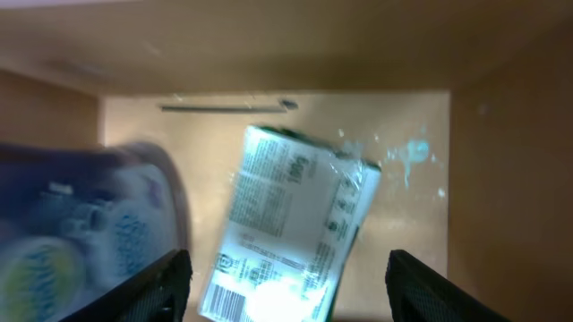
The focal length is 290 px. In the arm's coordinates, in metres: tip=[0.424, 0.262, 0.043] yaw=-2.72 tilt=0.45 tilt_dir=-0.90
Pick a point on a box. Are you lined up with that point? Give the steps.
Box: at (305, 189)
Where the gripper would land: (289, 249)
Error right in the image ≈ 0.006 m
Error up in the image ≈ 0.024 m
Image right, in the arm's axes = (cos(yaw), sin(yaw)) = (cos(-2.72), sin(-2.72)) = (-0.912, -0.409)
Image up, in the arm's axes = (-sin(yaw), cos(yaw)) = (0.409, -0.912)
Move = error right × image right + error up × image up = 0.006 × (-0.912, -0.409) + 0.024 × (0.409, -0.912) = (0.004, -0.024) m
Target = tip + move = (0.424, 0.262) + (0.004, -0.024) = (0.428, 0.238) m
Distance to move = √(0.004² + (-0.024)²) = 0.024 m
Lined up (within 0.02 m)? 0.024 ≥ 0.02, so no
